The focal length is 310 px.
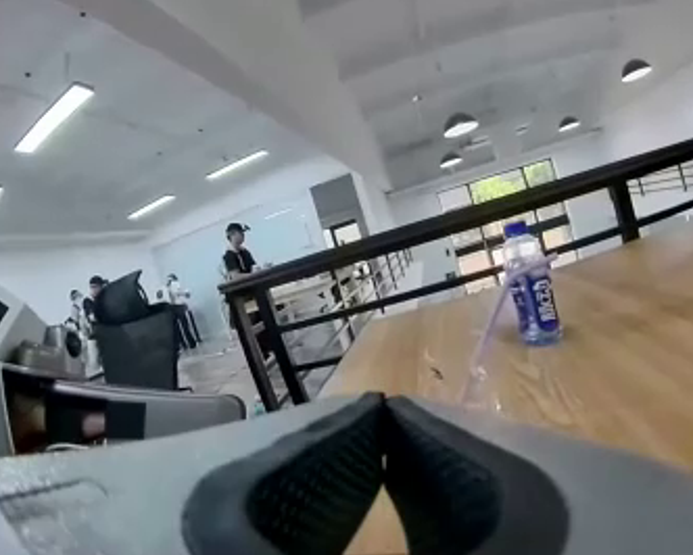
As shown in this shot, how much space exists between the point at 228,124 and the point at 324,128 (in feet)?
7.452

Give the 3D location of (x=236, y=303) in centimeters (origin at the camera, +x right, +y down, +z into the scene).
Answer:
(-46.0, 11.3, 131.2)

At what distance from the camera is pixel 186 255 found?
603.8 centimetres

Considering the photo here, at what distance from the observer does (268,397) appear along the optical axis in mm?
1356

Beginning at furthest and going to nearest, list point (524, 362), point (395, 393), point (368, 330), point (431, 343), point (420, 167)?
point (420, 167) → point (368, 330) → point (431, 343) → point (395, 393) → point (524, 362)

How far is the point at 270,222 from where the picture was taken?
5761mm

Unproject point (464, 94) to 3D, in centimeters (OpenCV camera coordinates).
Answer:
(226.3, -354.4, 525.6)

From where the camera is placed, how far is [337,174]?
18.281 ft

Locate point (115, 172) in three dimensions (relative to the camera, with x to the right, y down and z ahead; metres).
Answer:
(-3.915, -1.658, 4.571)

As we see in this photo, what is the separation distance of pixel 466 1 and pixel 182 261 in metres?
6.551

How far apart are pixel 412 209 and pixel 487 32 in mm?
4043

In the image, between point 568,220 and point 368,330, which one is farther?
point 568,220

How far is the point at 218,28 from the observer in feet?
4.480

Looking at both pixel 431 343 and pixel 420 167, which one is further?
pixel 420 167

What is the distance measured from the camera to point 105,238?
565.1 cm

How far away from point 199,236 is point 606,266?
21.170ft

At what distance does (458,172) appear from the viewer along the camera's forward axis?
690.8 cm

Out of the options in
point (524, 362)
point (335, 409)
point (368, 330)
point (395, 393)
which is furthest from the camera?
point (368, 330)

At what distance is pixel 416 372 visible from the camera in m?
0.561

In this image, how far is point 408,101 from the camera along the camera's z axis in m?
5.226

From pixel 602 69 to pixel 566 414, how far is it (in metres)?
7.450

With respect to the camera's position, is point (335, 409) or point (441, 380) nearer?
point (335, 409)

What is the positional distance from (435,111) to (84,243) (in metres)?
7.418
